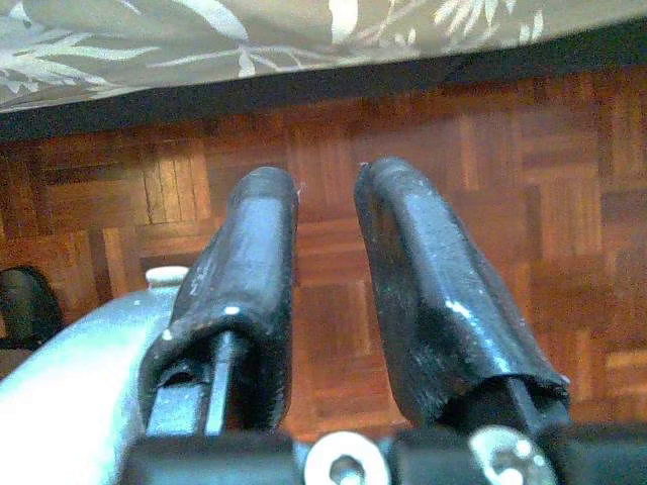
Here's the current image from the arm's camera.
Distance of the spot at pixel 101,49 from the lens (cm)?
Approx. 31.1 cm
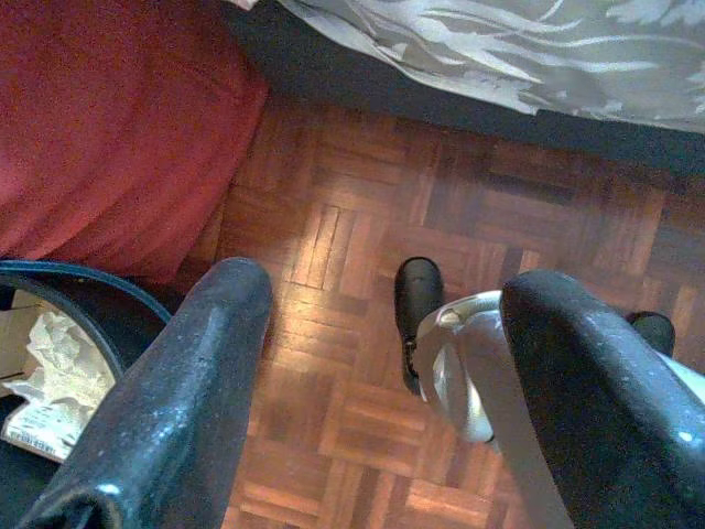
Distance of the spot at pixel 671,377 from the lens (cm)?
Approx. 6.2 cm
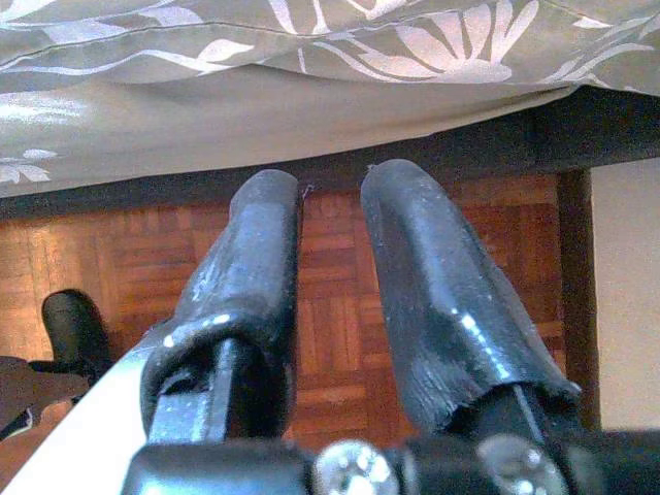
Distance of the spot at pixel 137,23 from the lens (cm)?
Approx. 15.6 cm
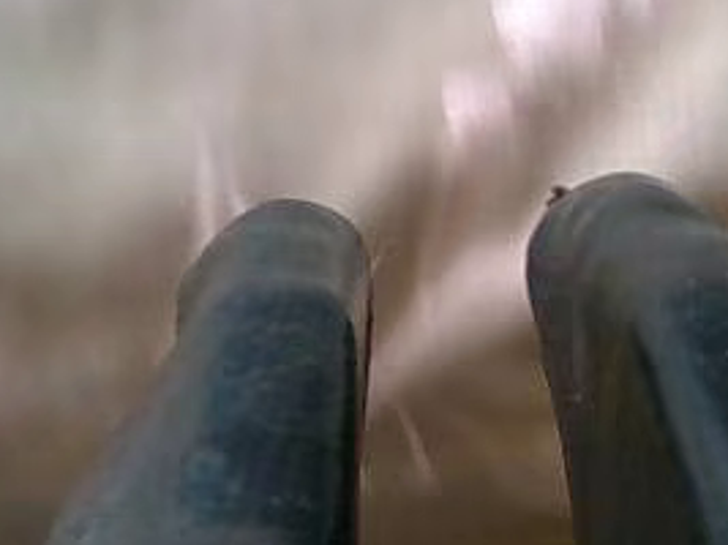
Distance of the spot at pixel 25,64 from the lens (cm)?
Approx. 15.5 cm
